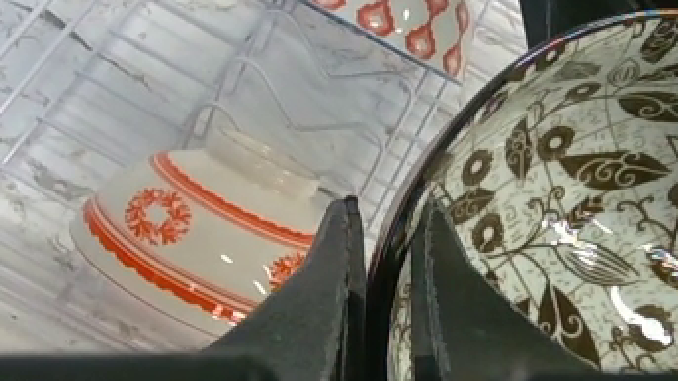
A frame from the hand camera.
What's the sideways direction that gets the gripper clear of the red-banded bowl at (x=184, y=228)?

Right

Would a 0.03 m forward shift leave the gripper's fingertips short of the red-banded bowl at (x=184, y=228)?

Yes

